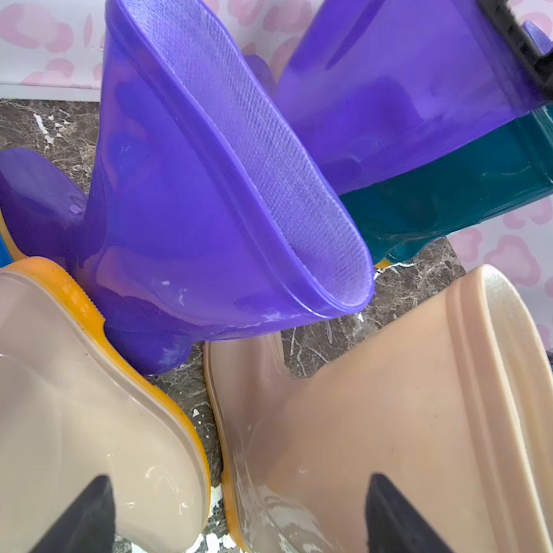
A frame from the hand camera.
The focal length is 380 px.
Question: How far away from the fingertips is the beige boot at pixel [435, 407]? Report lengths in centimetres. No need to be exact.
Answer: 13 centimeters

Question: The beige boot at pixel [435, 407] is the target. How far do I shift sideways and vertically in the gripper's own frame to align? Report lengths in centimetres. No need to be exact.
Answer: right by 9 centimeters / down by 5 centimeters

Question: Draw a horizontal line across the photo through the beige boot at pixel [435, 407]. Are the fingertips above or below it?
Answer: below

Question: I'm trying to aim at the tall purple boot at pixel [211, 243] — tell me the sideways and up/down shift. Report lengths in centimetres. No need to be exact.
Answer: left by 1 centimeter / up by 2 centimeters

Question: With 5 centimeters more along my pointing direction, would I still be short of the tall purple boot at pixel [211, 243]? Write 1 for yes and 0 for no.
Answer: 1

